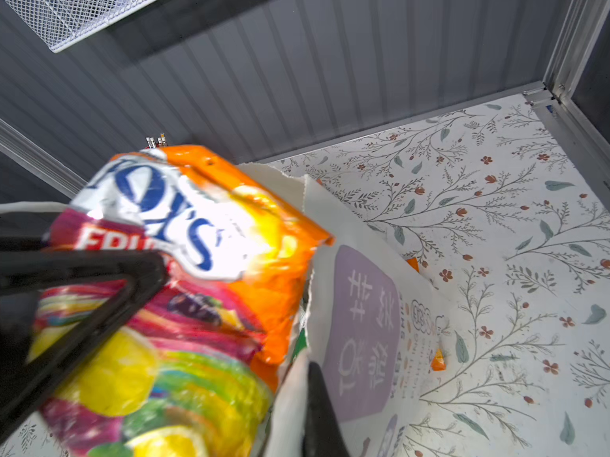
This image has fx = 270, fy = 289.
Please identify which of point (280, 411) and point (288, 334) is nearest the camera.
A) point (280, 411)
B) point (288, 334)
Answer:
A) point (280, 411)
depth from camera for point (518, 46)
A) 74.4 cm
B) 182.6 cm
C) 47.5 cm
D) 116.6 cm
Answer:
C) 47.5 cm
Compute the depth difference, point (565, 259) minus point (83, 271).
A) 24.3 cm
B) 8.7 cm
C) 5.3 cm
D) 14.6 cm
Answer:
A) 24.3 cm
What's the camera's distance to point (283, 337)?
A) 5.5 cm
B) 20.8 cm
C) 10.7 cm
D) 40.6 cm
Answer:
C) 10.7 cm
